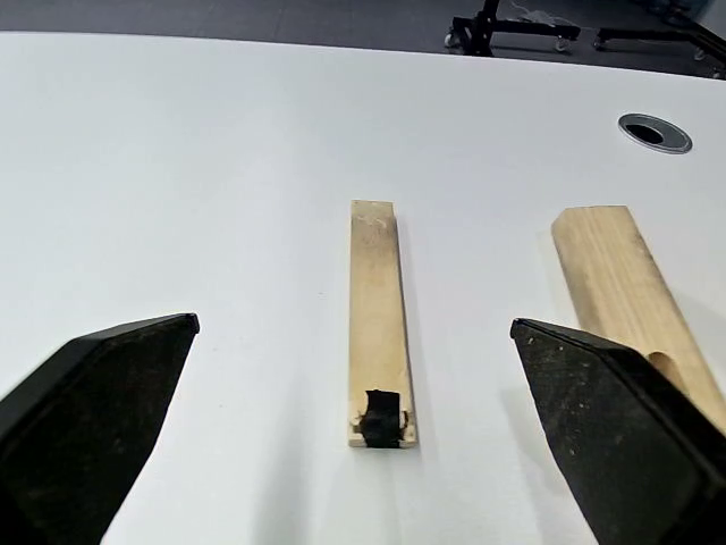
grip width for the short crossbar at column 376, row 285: 2.5 centimeters.
